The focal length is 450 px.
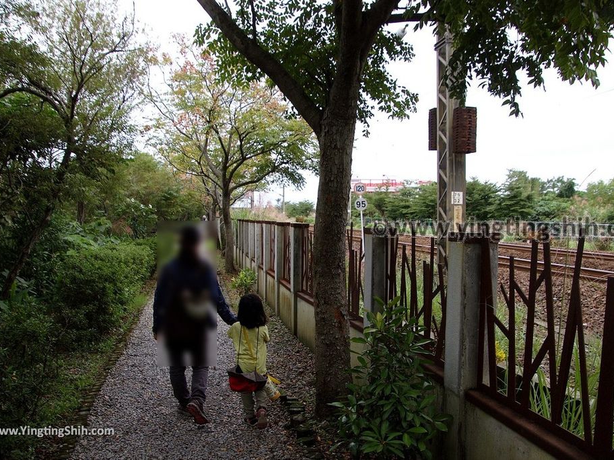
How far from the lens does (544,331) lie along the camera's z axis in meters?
5.36

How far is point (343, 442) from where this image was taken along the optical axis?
3446mm

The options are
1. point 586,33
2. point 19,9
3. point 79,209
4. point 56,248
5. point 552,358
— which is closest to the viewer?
point 552,358

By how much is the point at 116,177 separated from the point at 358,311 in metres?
5.91

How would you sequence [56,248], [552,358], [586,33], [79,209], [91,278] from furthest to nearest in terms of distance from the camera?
[79,209], [56,248], [91,278], [586,33], [552,358]

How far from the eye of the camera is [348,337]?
4081 millimetres

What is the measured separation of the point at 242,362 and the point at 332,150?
2.11m

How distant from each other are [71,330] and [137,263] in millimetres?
3712

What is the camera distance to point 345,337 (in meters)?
4.08

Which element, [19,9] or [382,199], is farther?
[382,199]

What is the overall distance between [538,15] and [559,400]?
2398mm

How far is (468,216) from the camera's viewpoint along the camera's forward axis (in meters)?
19.2

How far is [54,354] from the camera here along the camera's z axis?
4.42m

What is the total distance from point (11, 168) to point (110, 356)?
292 centimetres

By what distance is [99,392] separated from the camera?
5.07 meters

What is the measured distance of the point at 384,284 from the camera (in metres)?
4.24

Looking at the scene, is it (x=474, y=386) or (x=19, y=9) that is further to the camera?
(x=19, y=9)

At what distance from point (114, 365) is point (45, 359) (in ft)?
7.67

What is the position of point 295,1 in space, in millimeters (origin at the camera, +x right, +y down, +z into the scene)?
(-134, -2617, 5143)

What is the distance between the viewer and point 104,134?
281 inches

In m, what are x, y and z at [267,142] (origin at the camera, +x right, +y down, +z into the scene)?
(-1.36, -3.01, 15.50)

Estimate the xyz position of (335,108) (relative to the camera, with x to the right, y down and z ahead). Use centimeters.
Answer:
(25, -106, 392)

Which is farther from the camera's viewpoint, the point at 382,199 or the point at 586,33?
the point at 382,199
